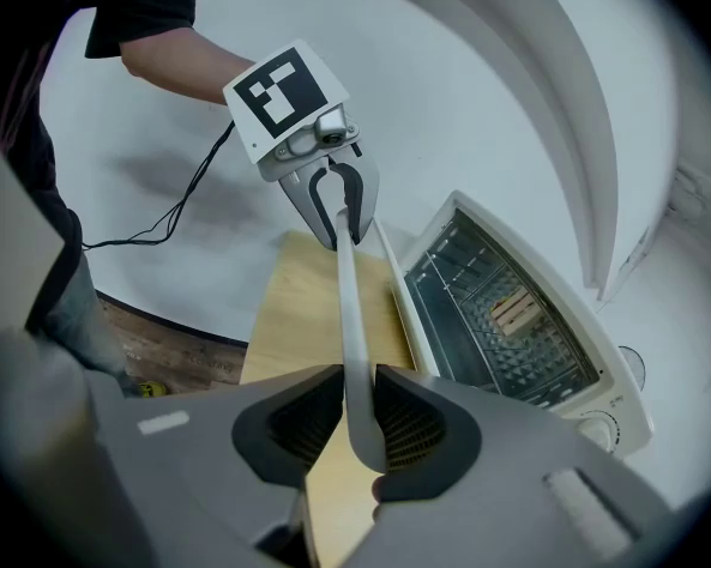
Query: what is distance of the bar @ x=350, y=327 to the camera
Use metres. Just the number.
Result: 0.133
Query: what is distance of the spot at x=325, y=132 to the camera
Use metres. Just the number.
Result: 0.119
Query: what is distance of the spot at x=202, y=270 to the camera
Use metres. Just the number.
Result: 0.503
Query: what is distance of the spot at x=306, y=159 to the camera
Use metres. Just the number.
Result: 0.146
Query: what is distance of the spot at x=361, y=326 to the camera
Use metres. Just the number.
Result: 0.134
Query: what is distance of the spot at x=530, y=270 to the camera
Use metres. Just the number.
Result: 0.155
